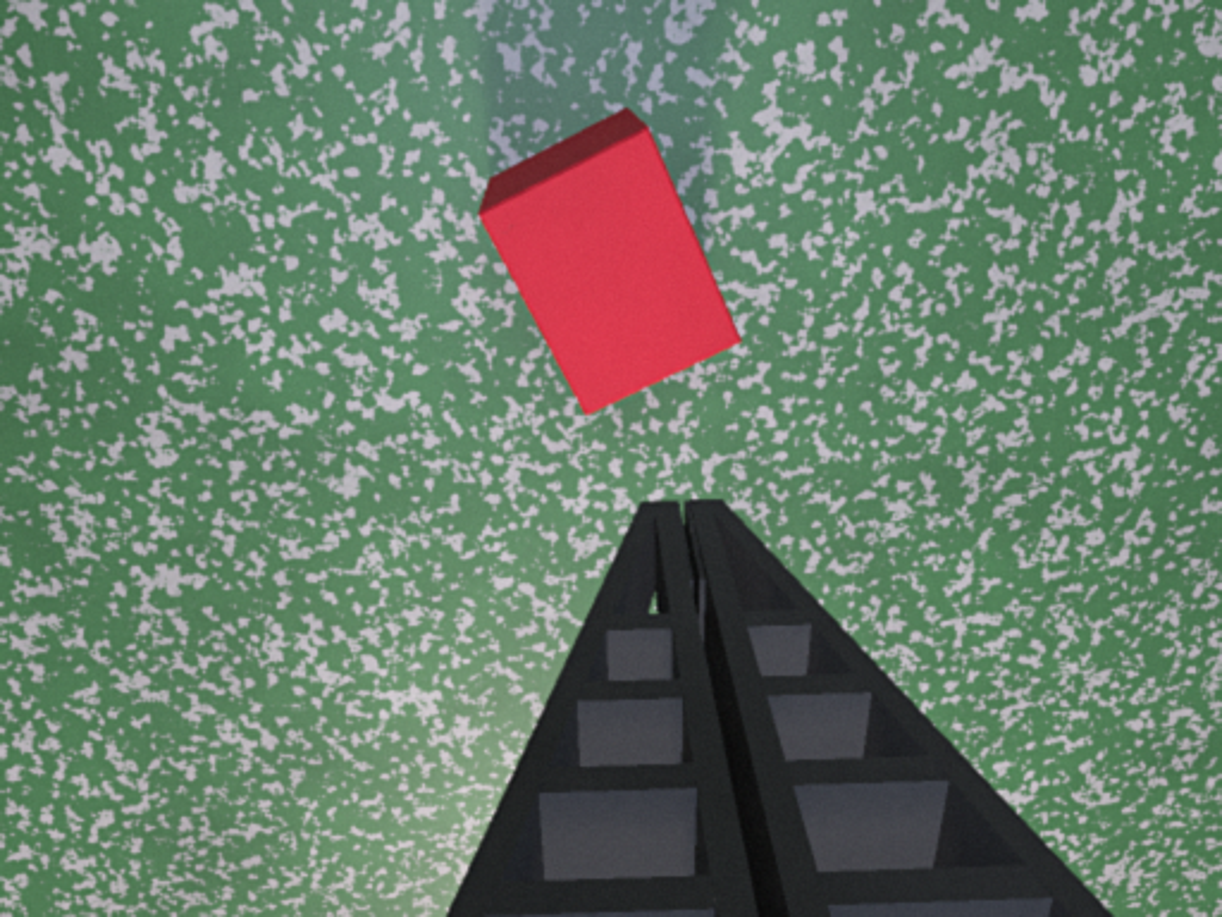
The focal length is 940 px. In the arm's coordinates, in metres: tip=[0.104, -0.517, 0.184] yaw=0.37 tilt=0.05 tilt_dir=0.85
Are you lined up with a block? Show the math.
Block: pixel (607, 261)
Going straight down, the gripper lands at: (616, 304)
Gap right in the picture ≈ -0.001 m
Gap up in the picture ≈ 0.010 m
Picture right, in the arm's axes = (cos(yaw), sin(yaw)) = (cos(0.37), sin(0.37)) = (0.932, 0.362)
Picture up, in the arm's axes = (-sin(yaw), cos(yaw)) = (-0.362, 0.932)
Move = gap right × picture right + gap up × picture up = -0.001 × (0.932, 0.362) + 0.010 × (-0.362, 0.932) = (-0.005, 0.009) m
New position = tip + move = (0.104, -0.517) + (-0.005, 0.009) = (0.099, -0.508) m
Distance to move = √((-0.005)² + 0.009²) = 0.010 m
Lined up (within 0.02 m)? 0.010 < 0.02, so yes
